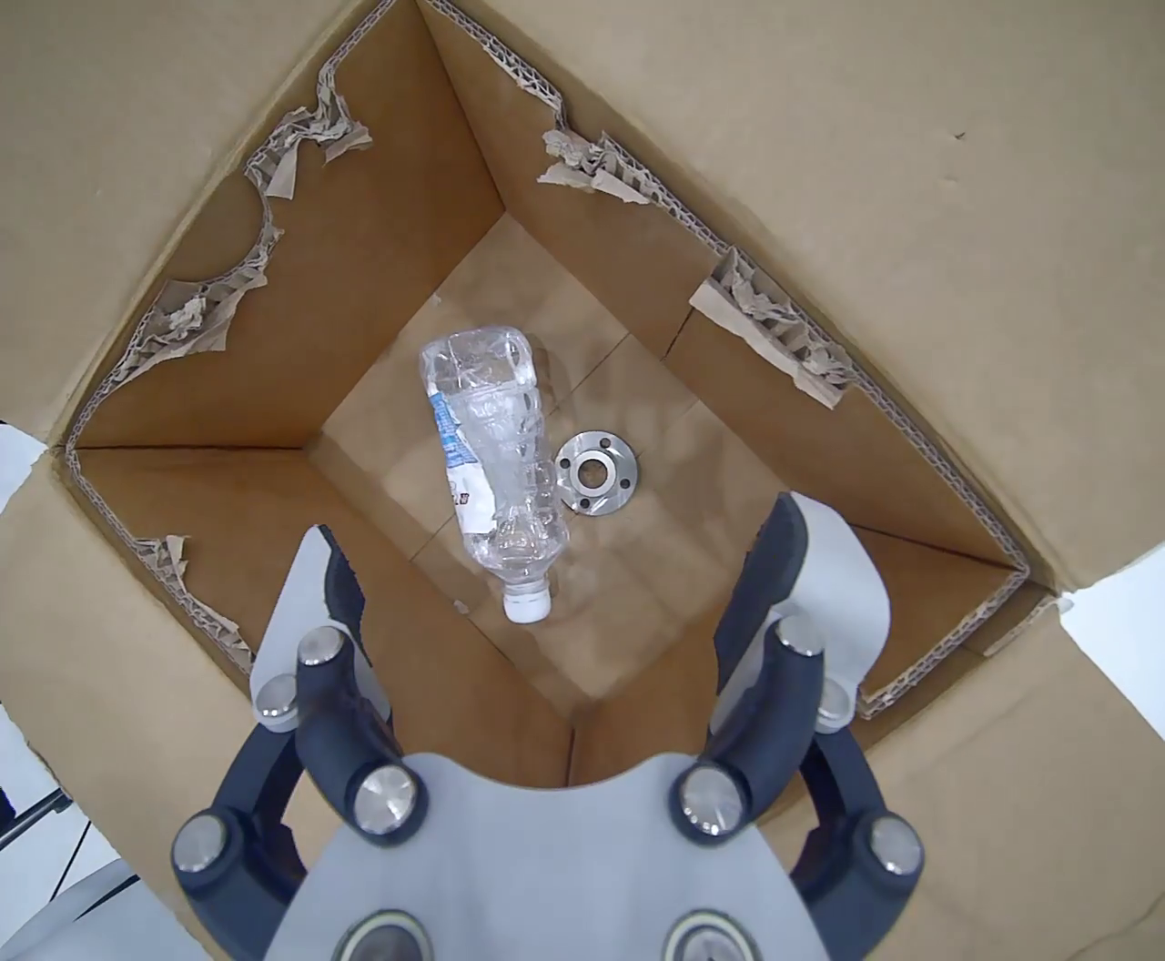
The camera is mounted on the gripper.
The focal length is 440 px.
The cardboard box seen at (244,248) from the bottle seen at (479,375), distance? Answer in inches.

4.6

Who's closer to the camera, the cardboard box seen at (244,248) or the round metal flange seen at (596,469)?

cardboard box

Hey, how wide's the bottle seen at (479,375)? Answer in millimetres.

62

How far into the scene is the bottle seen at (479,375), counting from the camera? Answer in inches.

9.7

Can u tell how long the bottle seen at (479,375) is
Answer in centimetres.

18.1

